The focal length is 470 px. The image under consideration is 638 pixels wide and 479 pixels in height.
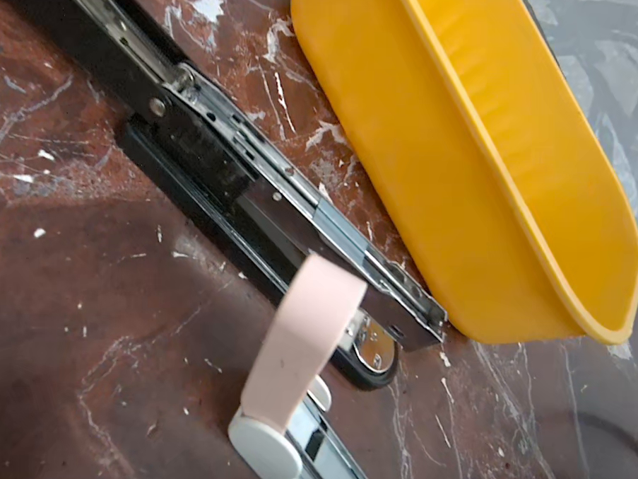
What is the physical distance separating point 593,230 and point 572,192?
0.087 ft

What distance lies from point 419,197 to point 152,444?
0.17m

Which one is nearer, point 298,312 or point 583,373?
point 298,312

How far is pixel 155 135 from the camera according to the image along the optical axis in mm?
163

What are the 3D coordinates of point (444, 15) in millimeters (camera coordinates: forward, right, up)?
(359, 82, 145)

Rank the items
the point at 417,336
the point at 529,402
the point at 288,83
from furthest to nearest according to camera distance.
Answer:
the point at 529,402
the point at 288,83
the point at 417,336

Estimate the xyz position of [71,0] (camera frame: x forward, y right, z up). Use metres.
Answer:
(0.137, -0.078, 0.070)

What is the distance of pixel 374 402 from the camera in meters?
0.22

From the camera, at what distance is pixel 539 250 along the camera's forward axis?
0.736 ft

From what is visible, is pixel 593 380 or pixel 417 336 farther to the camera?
pixel 593 380

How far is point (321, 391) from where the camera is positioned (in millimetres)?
163

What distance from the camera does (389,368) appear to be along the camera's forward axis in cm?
21.9

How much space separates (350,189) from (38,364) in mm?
176

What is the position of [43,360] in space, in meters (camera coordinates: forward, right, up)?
(0.122, -0.078, -0.032)

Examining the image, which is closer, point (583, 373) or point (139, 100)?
point (139, 100)

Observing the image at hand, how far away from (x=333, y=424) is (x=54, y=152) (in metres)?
0.14

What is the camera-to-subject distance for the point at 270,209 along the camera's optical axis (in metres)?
0.17

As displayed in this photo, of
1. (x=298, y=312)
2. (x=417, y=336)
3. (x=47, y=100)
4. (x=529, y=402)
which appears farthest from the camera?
(x=529, y=402)

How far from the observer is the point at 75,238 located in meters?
0.14

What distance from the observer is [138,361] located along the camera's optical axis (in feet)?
0.47

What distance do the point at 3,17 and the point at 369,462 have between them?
0.21 meters

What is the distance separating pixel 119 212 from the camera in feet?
0.51

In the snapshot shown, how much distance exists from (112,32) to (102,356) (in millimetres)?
97
